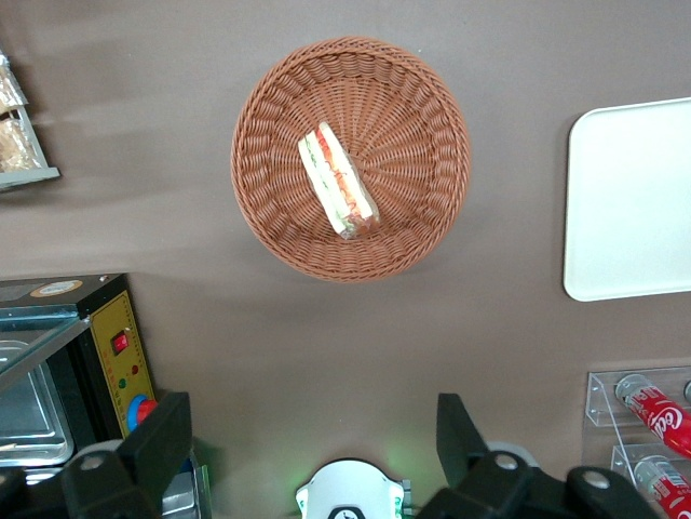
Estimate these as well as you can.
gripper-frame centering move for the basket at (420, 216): Right: 11.0 cm, up: 5.0 cm
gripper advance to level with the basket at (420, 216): 40.7 cm
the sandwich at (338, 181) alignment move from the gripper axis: Right: 0.3 cm, up: 9.4 cm
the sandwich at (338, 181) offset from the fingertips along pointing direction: 34.0 cm
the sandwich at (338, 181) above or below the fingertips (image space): Above
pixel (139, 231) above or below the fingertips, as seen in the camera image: Above
